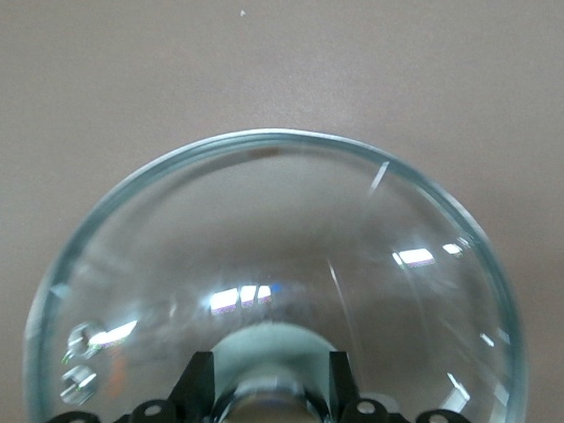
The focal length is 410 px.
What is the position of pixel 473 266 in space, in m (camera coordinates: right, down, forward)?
(0.097, 0.028, 0.200)

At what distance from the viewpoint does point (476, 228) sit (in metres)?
0.218

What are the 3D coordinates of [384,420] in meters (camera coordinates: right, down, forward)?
(0.028, 0.057, 0.108)

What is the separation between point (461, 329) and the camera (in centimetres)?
20.1

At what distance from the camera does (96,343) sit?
0.190 m

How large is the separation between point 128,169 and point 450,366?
0.663ft

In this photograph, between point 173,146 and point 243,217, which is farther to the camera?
point 173,146

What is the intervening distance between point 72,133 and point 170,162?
6.7 centimetres

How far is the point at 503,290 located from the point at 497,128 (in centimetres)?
8.8

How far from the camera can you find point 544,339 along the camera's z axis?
22.4cm

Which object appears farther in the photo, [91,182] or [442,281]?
[91,182]

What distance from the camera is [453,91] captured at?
218 millimetres

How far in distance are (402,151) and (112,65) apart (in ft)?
0.546

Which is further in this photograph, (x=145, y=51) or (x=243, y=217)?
(x=145, y=51)

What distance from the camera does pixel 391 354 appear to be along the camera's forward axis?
202mm

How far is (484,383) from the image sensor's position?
8.02 inches

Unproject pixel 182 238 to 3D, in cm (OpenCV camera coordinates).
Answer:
(-4.9, 1.3, 20.0)

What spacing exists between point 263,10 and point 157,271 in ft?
0.486

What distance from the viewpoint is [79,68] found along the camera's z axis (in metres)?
0.227

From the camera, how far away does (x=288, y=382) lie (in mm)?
126

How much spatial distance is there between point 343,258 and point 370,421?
98 millimetres
